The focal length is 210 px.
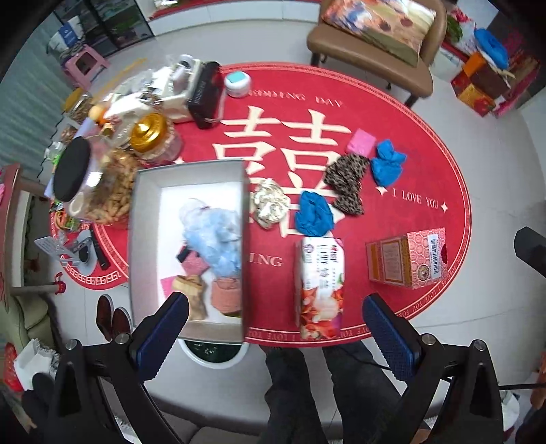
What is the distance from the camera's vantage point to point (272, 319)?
368mm

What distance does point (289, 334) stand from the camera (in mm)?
364

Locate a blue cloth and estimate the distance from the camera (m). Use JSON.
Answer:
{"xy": [314, 215], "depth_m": 0.352}

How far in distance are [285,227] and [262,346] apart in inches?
22.45

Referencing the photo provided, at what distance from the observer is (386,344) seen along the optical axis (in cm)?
7.7

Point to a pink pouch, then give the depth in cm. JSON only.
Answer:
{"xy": [194, 264], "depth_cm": 34.3}

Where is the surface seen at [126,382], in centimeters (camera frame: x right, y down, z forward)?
(-4.8, 4.8, 4.2)

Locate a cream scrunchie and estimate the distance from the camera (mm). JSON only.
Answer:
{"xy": [271, 203], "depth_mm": 332}

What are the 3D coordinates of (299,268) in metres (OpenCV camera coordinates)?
(0.037, 0.052, 0.305)

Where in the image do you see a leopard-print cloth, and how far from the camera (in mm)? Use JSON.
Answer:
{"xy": [348, 183], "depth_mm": 357}

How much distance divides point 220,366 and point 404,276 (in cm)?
51.8

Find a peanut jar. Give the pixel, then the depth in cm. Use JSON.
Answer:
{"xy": [99, 188], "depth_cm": 25.1}

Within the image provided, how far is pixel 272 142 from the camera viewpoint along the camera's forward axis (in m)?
0.41

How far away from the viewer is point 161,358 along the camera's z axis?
0.07m

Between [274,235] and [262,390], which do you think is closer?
[274,235]

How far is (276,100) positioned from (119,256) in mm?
513

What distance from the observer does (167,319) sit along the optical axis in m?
0.08

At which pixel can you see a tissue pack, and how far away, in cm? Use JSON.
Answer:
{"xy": [319, 285], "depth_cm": 28.3}

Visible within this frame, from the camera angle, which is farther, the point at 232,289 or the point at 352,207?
the point at 352,207

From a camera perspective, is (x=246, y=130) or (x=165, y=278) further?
(x=246, y=130)

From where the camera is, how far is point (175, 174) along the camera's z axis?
1.106 feet

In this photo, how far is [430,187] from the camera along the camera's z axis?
392 millimetres

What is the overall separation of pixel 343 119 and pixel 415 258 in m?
0.35
